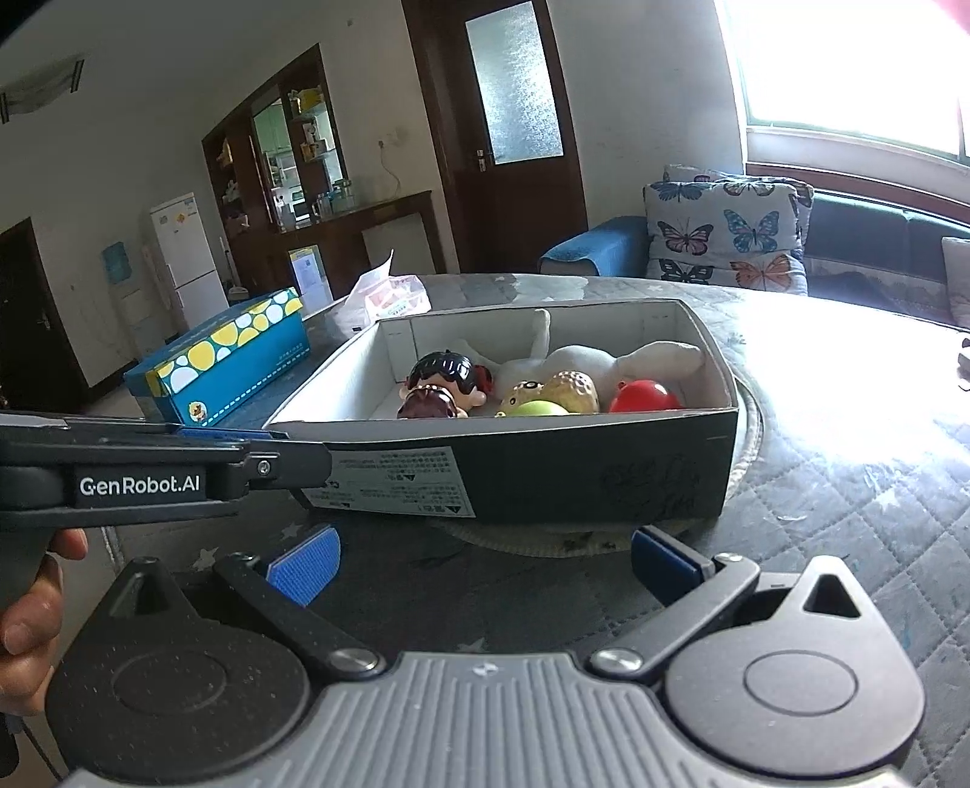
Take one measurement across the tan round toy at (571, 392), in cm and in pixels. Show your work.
Actual size ~ 3.6 cm
Edge pixels: (541, 392), (596, 392)
Size in the image = 596 - 541 = 55 px
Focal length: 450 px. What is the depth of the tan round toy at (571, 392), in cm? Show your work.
Distance from the camera = focal length * actual size / size in the image = 450 * 3.6 / 55 = 29.5 cm
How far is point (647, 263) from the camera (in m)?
1.566
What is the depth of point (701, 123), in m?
1.447
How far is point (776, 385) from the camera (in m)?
0.326
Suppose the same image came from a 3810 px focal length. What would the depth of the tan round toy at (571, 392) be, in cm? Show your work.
Distance from the camera = focal length * actual size / size in the image = 3810 * 3.6 / 55 = 249.4 cm
